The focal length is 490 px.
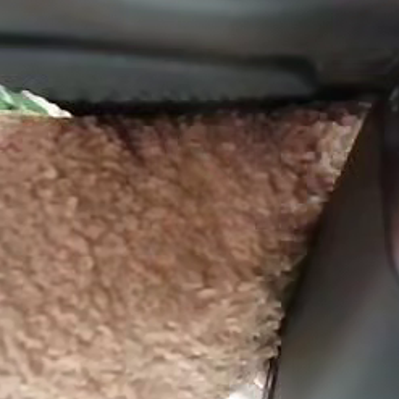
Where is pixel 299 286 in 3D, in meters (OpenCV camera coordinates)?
(0.017, 0.015, 0.083)

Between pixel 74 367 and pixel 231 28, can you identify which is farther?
pixel 74 367

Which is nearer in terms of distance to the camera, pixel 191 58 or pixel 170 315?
pixel 191 58

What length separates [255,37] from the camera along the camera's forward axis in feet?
0.205

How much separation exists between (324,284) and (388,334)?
0.014 meters

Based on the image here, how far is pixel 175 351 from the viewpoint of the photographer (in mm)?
88

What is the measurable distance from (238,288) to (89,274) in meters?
0.026

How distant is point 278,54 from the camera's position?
65mm

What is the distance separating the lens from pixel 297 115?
7.9cm

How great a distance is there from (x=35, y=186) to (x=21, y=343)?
0.090 ft

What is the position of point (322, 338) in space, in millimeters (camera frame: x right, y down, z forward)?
(20, 22, 75)

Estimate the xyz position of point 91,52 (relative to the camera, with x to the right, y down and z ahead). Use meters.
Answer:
(-0.013, -0.018, 0.064)

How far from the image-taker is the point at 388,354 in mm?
65

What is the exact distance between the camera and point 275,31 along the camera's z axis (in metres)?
0.062

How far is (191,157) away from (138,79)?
0.071 feet

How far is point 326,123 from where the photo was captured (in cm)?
7.9

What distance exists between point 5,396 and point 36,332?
0.015 meters

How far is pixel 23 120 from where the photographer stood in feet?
0.302

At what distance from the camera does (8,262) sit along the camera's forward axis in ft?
0.288

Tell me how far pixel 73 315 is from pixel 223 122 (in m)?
0.042
